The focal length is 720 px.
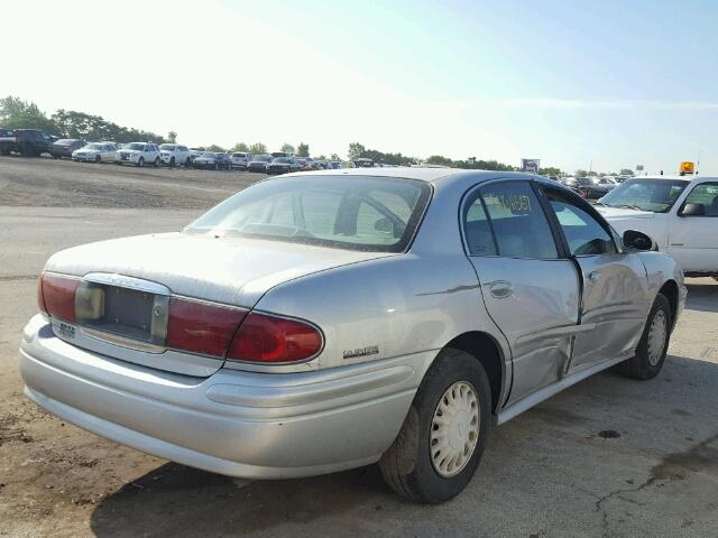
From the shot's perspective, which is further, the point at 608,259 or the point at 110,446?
the point at 608,259

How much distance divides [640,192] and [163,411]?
31.4 feet

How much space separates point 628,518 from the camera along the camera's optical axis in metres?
3.32

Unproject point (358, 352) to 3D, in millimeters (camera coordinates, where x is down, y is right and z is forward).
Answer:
(331, -2, 2840)

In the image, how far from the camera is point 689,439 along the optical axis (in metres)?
4.36

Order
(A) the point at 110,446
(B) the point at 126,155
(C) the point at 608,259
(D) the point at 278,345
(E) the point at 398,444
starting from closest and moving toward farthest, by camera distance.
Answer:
(D) the point at 278,345, (E) the point at 398,444, (A) the point at 110,446, (C) the point at 608,259, (B) the point at 126,155

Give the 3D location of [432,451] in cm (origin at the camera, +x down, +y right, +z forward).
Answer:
(82, 33, 324)

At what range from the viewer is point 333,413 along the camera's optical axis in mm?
2766

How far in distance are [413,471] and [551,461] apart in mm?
1134

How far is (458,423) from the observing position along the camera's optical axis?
11.1 feet

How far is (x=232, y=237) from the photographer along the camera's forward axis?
12.0ft

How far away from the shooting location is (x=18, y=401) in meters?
4.40

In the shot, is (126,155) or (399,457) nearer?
(399,457)

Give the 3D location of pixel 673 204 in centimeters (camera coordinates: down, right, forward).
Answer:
(-91, 445, 1015)

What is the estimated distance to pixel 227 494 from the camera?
3.36 metres

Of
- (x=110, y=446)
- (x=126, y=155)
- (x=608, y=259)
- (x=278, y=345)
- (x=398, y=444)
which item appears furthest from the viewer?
(x=126, y=155)

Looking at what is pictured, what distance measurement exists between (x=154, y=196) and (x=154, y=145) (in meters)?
25.6

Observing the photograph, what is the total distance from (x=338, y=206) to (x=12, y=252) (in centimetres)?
800

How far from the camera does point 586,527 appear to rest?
3203mm

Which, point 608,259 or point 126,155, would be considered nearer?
point 608,259

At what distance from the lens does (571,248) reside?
4.43m

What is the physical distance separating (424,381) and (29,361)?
1833 mm

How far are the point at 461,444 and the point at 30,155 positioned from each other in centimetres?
4834
